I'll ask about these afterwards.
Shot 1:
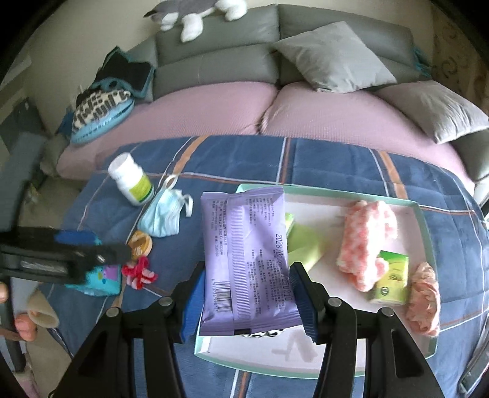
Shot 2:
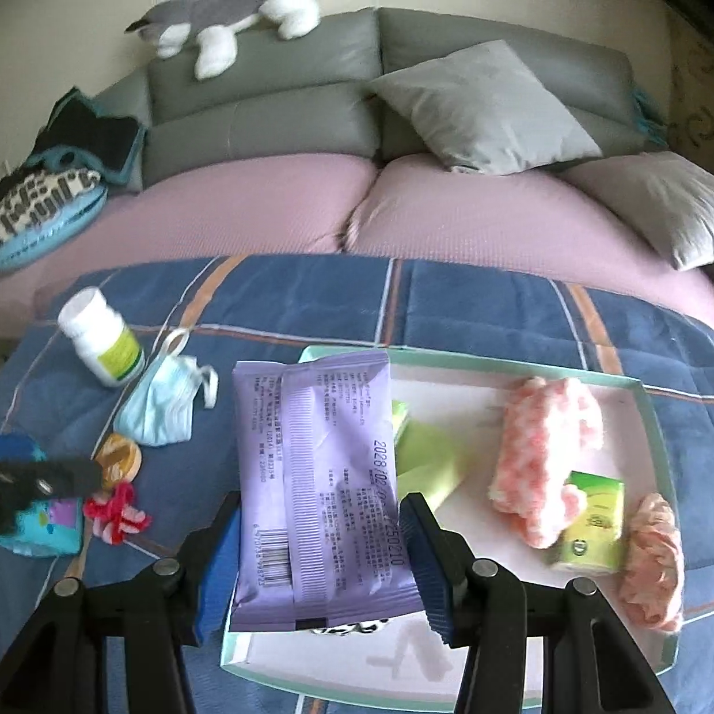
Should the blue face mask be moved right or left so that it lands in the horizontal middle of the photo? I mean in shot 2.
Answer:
right
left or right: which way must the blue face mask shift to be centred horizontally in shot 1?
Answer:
right
